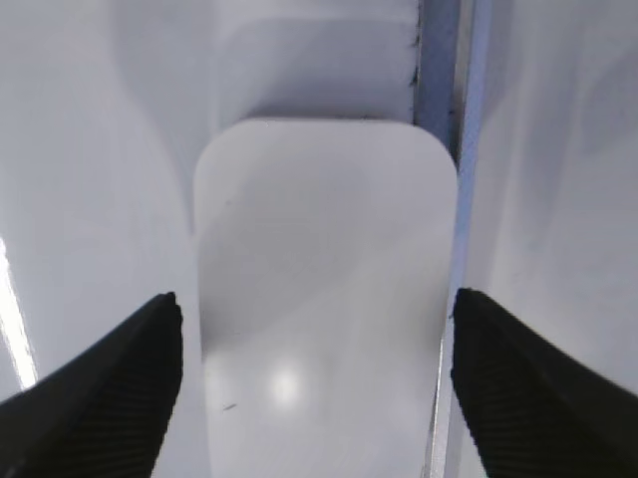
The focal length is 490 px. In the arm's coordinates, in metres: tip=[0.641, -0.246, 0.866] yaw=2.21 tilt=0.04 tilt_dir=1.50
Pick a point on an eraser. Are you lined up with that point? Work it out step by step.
Eraser: at (324, 270)
Spot straight below the gripper: (316, 323)
Offset right in the image ≈ 0.001 m
Offset up in the image ≈ 0.015 m
Image right, in the arm's axes = (cos(yaw), sin(yaw)) = (cos(2.21), sin(2.21)) = (-0.597, 0.803)
Image up, in the arm's axes = (-sin(yaw), cos(yaw)) = (-0.803, -0.597)
Move = offset right * image right + offset up * image up = 0.001 * (-0.597, 0.803) + 0.015 * (-0.803, -0.597) = (-0.013, -0.008) m
New position = tip + move = (0.641, -0.246) + (-0.013, -0.008) = (0.628, -0.254) m
Length of the move = sqrt((-0.013)^2 + (-0.008)^2) = 0.015 m
Lined up (within 0.02 m)? 0.015 < 0.02, so yes
